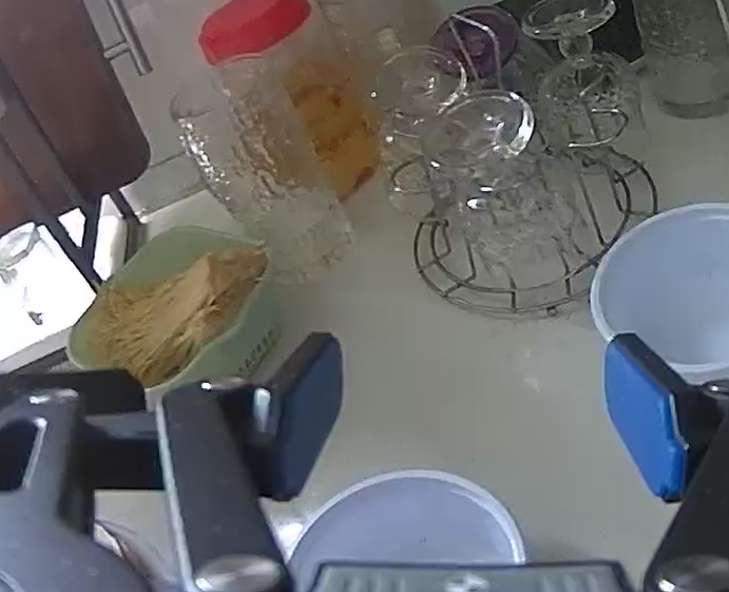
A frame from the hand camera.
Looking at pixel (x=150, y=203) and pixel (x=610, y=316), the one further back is pixel (x=150, y=203).
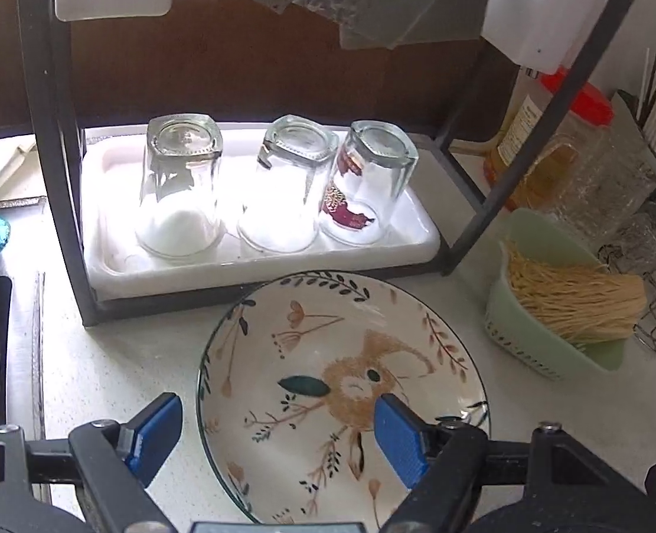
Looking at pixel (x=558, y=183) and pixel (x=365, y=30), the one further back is pixel (x=558, y=183).
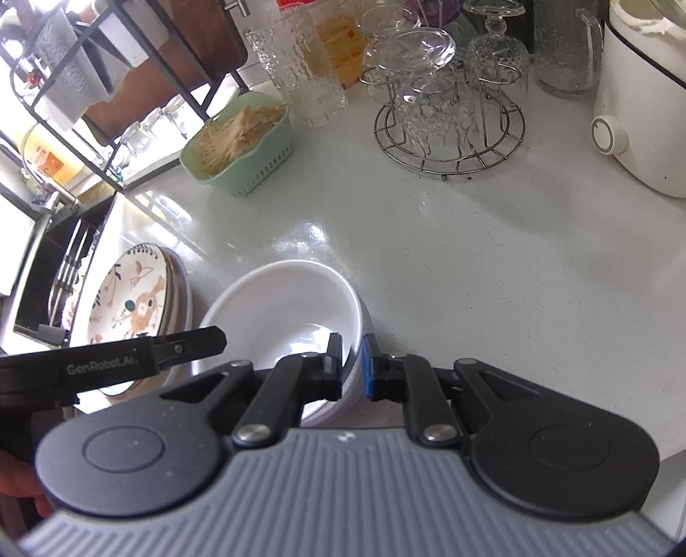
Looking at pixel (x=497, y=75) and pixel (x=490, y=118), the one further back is pixel (x=490, y=118).
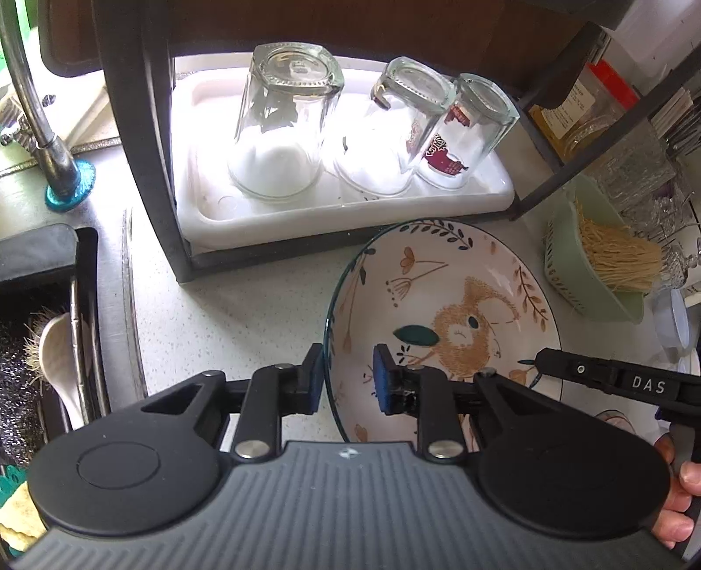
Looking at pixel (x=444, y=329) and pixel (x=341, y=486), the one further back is pixel (x=444, y=329).
